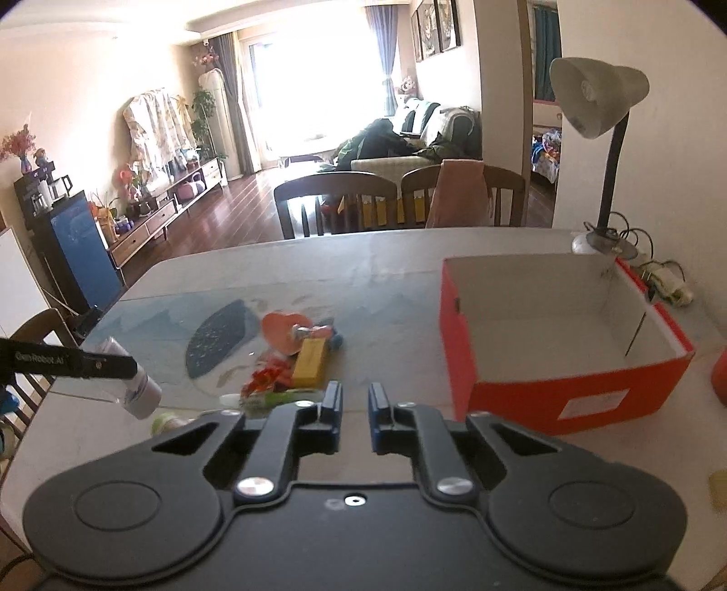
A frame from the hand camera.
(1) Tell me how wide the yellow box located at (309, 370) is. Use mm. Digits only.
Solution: 35
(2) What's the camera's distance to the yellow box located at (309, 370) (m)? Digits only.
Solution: 0.397
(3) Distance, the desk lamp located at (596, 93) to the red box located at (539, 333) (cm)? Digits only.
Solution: 36.0
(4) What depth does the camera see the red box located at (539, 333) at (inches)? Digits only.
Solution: 17.1
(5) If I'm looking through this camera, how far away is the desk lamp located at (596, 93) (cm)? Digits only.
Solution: 30.1
